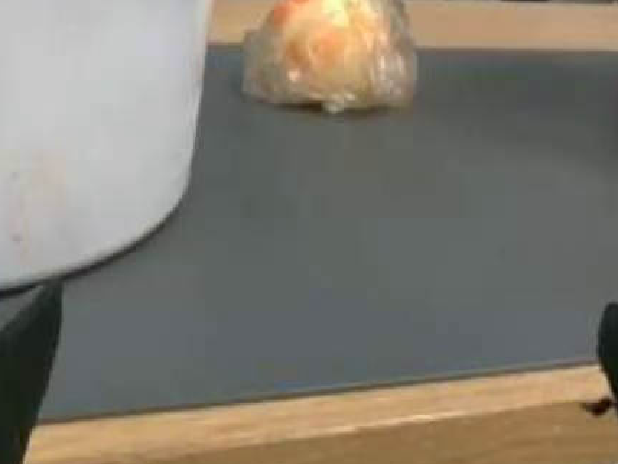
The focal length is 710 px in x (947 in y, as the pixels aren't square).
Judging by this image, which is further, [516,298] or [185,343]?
[516,298]

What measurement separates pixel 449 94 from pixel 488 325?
10.40 inches

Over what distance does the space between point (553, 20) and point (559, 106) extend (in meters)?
0.344

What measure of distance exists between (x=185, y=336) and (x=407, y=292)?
89 mm

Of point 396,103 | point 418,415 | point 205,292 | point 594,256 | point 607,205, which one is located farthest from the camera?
point 396,103

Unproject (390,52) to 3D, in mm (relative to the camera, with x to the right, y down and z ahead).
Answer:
(49, -80, 432)

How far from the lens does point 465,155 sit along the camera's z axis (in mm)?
402

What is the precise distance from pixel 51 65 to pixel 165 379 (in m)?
0.080

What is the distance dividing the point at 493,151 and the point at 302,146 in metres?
0.112

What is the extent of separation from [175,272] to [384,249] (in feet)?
0.293

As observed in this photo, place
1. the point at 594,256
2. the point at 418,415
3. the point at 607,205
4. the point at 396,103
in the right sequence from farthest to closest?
the point at 396,103 → the point at 607,205 → the point at 594,256 → the point at 418,415

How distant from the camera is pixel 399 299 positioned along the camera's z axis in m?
0.264

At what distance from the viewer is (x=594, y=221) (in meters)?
0.343

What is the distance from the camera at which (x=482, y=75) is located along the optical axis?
1.829 feet

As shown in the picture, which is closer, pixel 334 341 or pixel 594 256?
pixel 334 341

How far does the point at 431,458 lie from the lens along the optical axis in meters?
0.223

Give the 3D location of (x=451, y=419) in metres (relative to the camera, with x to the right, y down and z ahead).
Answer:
(0.045, 0.045, 0.222)

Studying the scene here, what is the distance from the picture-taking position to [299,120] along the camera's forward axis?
0.421 meters

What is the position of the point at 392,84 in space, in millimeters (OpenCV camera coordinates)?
(50, -66, 438)

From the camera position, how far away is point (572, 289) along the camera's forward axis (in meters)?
0.284

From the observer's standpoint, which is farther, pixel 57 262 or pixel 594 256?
pixel 594 256

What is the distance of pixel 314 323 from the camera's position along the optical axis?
24.5 cm

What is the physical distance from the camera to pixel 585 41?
0.712m
